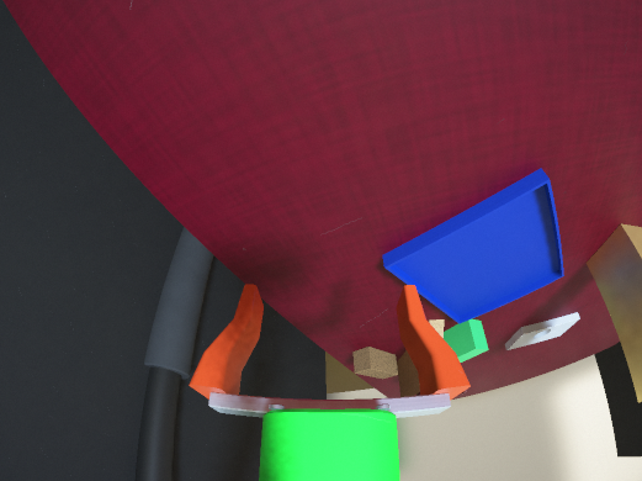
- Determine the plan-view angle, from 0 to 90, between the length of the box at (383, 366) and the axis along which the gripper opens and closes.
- About 45°.
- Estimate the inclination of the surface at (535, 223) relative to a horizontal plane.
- About 0°.
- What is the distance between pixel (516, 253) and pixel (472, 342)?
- About 13.3 centimetres.
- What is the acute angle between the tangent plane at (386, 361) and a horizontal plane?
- About 90°.
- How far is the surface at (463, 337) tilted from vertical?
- About 0°.
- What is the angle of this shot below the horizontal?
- About 40°.
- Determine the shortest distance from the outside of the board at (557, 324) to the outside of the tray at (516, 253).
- About 14.6 centimetres.
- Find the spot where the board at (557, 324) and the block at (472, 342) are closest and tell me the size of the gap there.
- About 10.6 centimetres.
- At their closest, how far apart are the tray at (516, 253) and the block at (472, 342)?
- About 2.1 centimetres.
